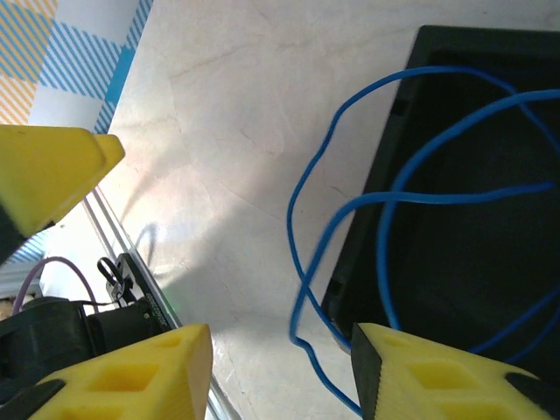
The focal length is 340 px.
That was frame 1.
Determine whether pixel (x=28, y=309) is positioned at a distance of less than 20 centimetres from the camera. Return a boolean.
False

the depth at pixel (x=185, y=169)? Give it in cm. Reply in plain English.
37.2 centimetres, roughly.

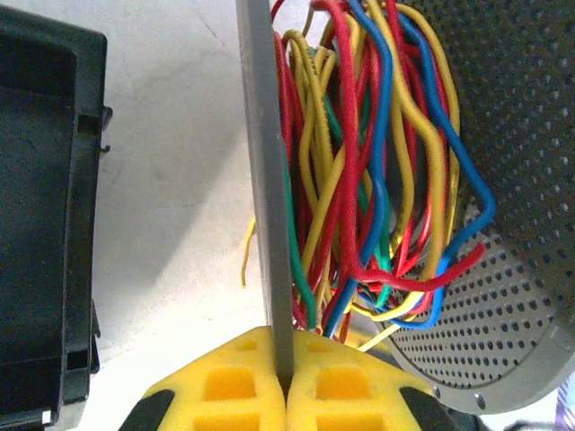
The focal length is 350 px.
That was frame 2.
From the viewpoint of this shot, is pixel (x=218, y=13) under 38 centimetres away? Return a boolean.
True

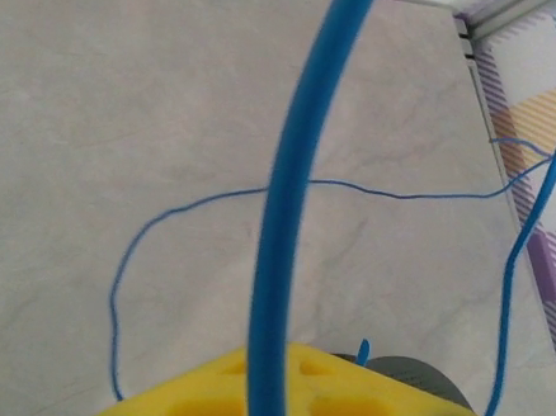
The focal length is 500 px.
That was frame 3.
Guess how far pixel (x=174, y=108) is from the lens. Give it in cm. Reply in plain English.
Maybe 37.9 centimetres.

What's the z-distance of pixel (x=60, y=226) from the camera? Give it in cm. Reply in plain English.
31.7 centimetres, roughly.

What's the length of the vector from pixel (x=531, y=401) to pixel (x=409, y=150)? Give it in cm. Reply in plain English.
Roughly 29.7 centimetres.

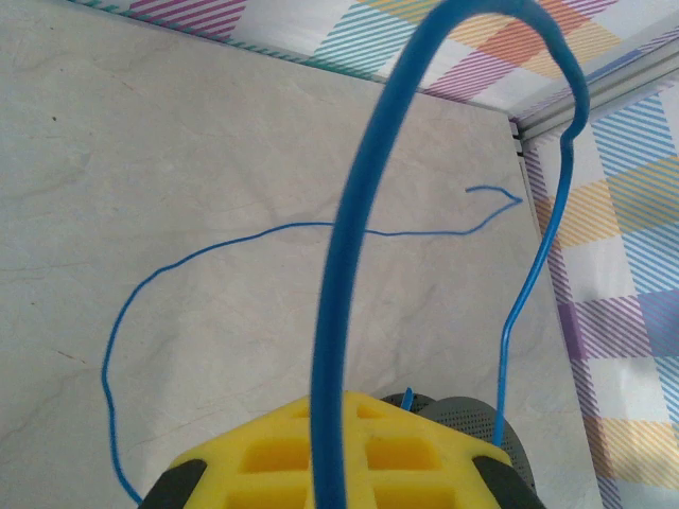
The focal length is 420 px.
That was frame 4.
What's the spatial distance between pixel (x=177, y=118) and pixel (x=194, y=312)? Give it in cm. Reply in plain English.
Just about 15.9 centimetres.

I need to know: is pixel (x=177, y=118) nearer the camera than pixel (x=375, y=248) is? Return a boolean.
True

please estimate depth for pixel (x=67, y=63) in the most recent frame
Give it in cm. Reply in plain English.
Pixel (x=67, y=63) in the most recent frame sits about 30.2 centimetres away.

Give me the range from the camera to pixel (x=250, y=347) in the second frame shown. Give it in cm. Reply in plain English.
That's 8.0 centimetres.

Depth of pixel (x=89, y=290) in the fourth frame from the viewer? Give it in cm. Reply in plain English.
Somewhere near 27.8 centimetres.

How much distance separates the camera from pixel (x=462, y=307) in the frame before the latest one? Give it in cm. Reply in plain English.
I'd say 51.2 centimetres.

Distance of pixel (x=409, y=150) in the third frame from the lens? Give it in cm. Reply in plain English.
Looks like 52.1 centimetres.

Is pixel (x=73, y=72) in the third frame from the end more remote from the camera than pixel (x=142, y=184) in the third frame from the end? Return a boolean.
False

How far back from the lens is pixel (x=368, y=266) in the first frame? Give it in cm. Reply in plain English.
Close to 17.4 centimetres.

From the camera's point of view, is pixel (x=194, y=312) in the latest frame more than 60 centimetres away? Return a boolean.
False

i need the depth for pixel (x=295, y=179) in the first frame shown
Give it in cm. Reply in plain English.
Close to 28.2 centimetres.

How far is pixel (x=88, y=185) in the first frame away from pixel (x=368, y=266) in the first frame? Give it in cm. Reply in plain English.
Estimated: 13.0 centimetres.

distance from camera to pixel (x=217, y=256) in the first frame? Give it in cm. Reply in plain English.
Depth: 34.0 centimetres.

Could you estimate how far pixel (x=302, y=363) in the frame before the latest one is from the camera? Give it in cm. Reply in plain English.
Roughly 8.3 centimetres from the viewpoint.

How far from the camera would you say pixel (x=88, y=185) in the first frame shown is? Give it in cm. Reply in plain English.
Somewhere near 11.7 centimetres.

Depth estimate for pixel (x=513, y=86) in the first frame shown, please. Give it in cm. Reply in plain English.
The camera is 15.0 centimetres from pixel (x=513, y=86) in the first frame shown.

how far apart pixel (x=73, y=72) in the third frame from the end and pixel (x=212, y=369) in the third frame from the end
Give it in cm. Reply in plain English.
It comes to 12.2 centimetres.

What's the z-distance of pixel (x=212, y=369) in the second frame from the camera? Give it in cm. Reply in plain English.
That's 7.0 centimetres.

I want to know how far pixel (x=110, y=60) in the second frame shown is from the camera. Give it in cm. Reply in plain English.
Somewhere near 20.2 centimetres.

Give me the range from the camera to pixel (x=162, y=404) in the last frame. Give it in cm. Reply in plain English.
Roughly 28.8 centimetres from the viewpoint.

